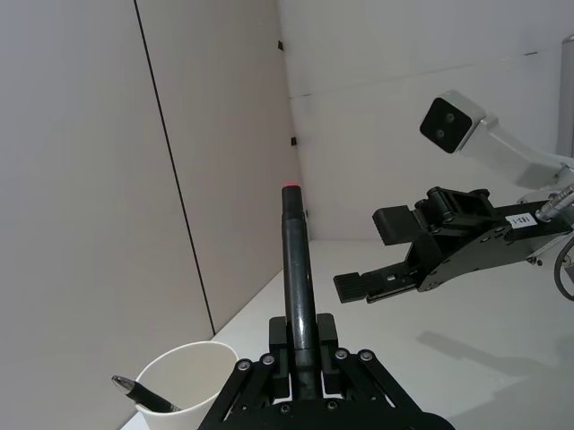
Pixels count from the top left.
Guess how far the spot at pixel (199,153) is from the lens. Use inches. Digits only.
20.8
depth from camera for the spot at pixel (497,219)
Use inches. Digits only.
7.3
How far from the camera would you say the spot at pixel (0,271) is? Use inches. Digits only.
11.6
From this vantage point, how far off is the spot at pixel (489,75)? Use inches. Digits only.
24.1
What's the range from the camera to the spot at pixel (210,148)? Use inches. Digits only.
21.7
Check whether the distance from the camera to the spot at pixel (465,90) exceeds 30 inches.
No
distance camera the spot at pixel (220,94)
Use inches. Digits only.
22.5
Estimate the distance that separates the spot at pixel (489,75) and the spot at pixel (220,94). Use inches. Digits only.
18.4
